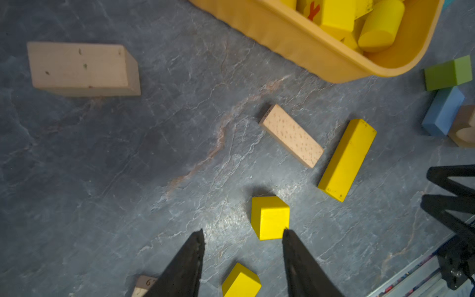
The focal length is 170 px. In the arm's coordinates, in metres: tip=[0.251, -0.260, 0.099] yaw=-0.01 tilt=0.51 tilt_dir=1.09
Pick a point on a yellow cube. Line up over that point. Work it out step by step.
Yellow cube: at (271, 210)
Going straight down, the gripper lands at: (220, 195)
Gap right in the picture: about 0.045 m
Gap up in the picture: about -0.009 m
Picture right, in the arm's axes = (cos(yaw), sin(yaw)) = (cos(-0.01), sin(-0.01)) = (1.000, -0.010)
Picture up, in the arm's axes = (-sin(yaw), cos(yaw)) = (0.010, 1.000)
Move = gap right * picture right + gap up * picture up = 0.045 * (1.000, -0.010) + (-0.009) * (0.010, 1.000) = (0.045, -0.009) m
New position = tip + move = (0.251, -0.260) + (0.045, -0.009) = (0.296, -0.269) m
Length of the move = sqrt(0.045^2 + (-0.009)^2) = 0.046 m
Already lined up (within 0.02 m)? 0.046 >= 0.02, so no
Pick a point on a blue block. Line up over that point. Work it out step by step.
Blue block: at (431, 123)
Going straight down, the gripper lands at: (220, 195)
Gap right in the picture: about 0.282 m
Gap up in the picture: about 0.076 m
Picture right, in the arm's axes = (cos(yaw), sin(yaw)) = (cos(-0.01), sin(-0.01)) = (1.000, -0.010)
Picture up, in the arm's axes = (-sin(yaw), cos(yaw)) = (0.010, 1.000)
Move = gap right * picture right + gap up * picture up = 0.282 * (1.000, -0.010) + 0.076 * (0.010, 1.000) = (0.283, 0.073) m
New position = tip + move = (0.251, -0.260) + (0.283, 0.073) = (0.534, -0.187) m
Length of the move = sqrt(0.283^2 + 0.073^2) = 0.292 m
Already lined up (within 0.02 m)? 0.292 >= 0.02, so no
